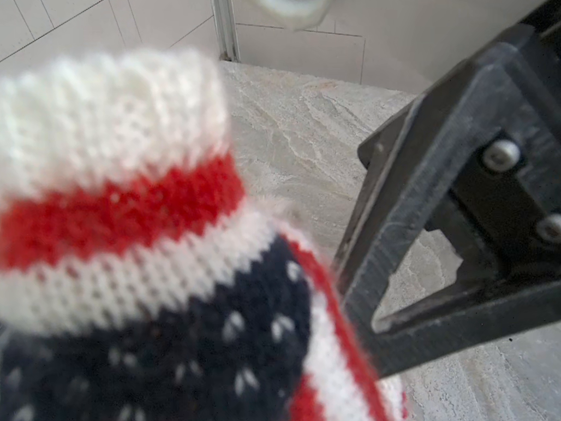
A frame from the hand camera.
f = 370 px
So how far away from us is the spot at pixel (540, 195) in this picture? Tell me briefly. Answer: Approximately 0.100 m.
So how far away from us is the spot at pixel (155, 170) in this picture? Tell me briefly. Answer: Approximately 0.051 m.
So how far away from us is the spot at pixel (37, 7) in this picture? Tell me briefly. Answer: Approximately 0.522 m.
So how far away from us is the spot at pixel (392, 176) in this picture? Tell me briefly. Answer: Approximately 0.106 m.
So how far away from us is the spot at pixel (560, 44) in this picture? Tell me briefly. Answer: Approximately 0.104 m.
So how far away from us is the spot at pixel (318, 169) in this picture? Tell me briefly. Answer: Approximately 0.574 m.
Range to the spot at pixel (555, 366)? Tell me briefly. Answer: Approximately 0.366 m.
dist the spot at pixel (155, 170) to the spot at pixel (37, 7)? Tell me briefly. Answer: Roughly 0.644 m.
